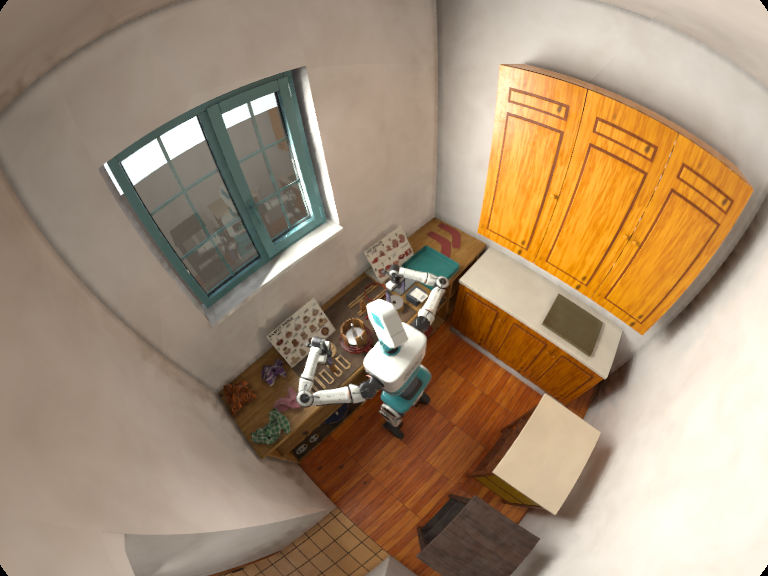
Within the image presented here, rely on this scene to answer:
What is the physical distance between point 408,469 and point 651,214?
2.520m

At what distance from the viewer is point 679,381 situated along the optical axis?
3.120 ft

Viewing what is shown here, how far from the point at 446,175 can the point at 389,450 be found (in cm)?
247.9

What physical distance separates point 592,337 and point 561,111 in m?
1.652

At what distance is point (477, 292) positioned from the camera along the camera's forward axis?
221.5cm

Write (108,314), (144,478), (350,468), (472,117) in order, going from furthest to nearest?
1. (350,468)
2. (472,117)
3. (108,314)
4. (144,478)

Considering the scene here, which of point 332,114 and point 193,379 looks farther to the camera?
point 193,379

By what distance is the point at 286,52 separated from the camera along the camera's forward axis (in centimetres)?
95.9

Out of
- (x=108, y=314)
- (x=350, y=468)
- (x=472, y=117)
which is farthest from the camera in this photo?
(x=350, y=468)

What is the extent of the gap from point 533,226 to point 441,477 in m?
2.098

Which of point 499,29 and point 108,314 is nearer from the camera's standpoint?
point 108,314

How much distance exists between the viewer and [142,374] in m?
0.916

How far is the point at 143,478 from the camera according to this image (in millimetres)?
475

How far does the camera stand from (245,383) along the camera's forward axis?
177.0 cm

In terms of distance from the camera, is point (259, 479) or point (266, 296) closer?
point (259, 479)

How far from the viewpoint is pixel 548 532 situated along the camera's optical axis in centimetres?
117.7

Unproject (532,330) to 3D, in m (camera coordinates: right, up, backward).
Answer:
(1.159, -0.332, -2.006)

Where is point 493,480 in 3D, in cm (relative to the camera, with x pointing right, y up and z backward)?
(72.1, -126.8, -148.7)

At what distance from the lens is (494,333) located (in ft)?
7.888

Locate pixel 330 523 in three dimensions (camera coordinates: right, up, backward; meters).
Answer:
(-0.454, -1.997, -1.814)

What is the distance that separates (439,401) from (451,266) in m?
1.241

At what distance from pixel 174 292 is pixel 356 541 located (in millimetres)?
2307

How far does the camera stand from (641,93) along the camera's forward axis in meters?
0.830
